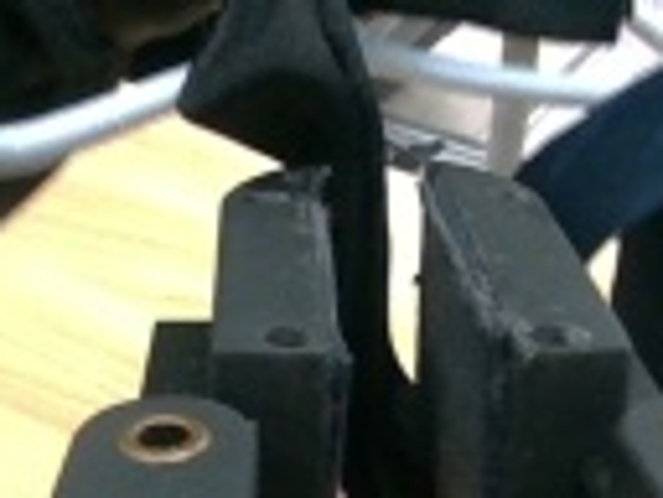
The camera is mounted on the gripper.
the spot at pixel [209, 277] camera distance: 16.6 in
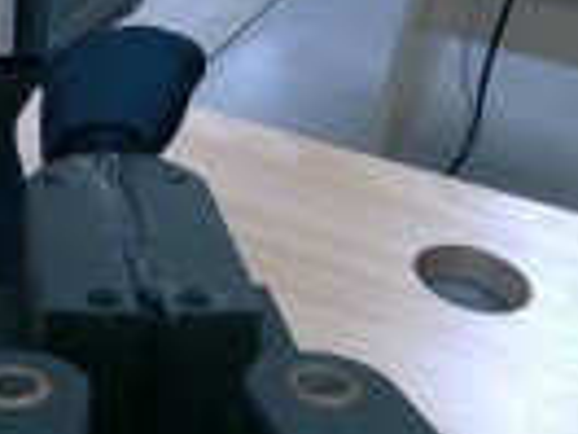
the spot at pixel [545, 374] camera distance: 16.2 in
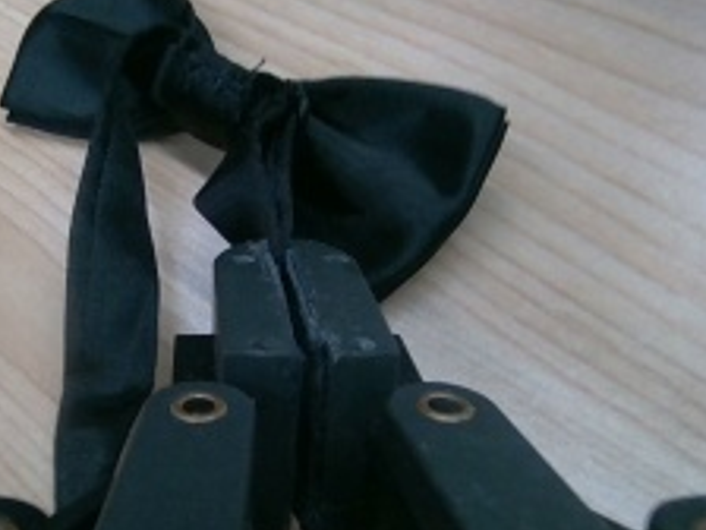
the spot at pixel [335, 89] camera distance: 4.4 in
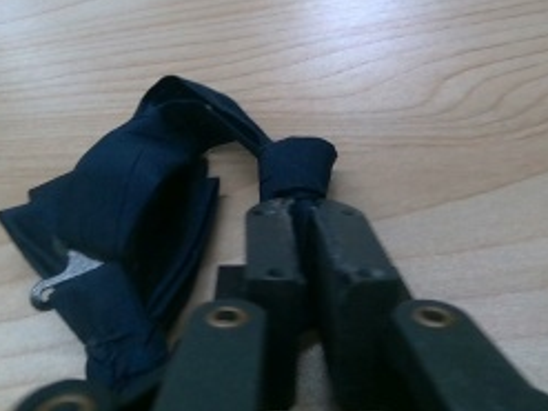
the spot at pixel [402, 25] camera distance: 6.1 in
